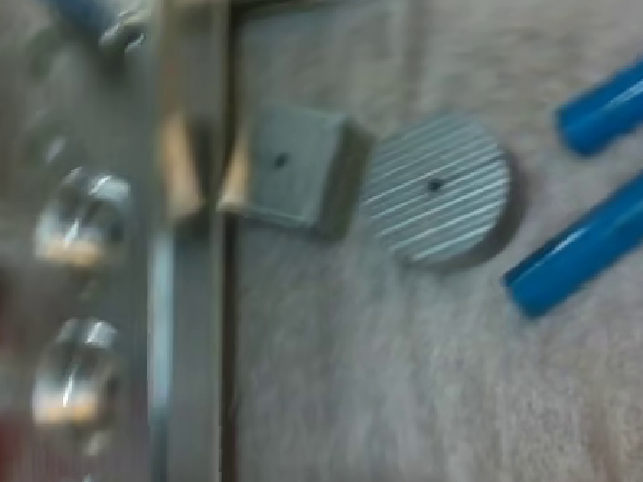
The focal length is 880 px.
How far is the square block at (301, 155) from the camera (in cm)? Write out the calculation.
True span ~ 4.1 cm
Endpoints: (280, 226), (315, 108)
Span in pixels = sqrt((315 - 280)**2 + (226 - 108)**2) = 123 px
Depth = focal length * true span / span in pixels = 880 * 4.1 / 123 = 29.3 cm
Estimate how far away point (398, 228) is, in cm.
27.4
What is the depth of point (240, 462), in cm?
31.8
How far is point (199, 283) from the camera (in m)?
0.293
